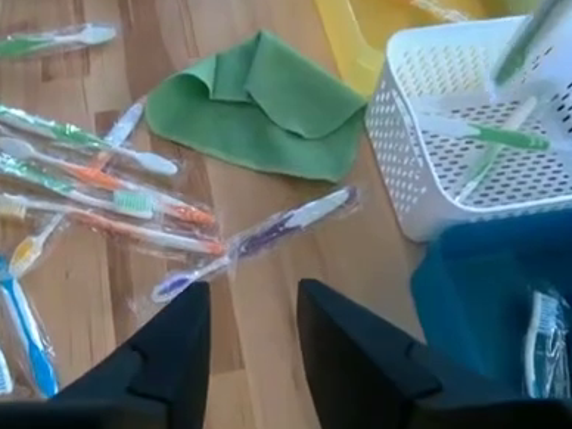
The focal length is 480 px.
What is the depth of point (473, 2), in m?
0.466
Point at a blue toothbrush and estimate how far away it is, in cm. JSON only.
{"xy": [15, 298], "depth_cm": 33.7}
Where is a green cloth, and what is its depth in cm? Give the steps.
Location: (254, 106)
Edge pixels: (179, 74), (359, 134)
Size in the image = √((359 - 179)² + (134 - 74)²) = 190 px
Physical size ≈ 16.0 cm
Depth = focal length · physical size / size in the image = 480 · 16.0 / 190 = 40.4 cm
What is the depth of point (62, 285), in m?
0.348
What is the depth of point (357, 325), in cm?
8.0
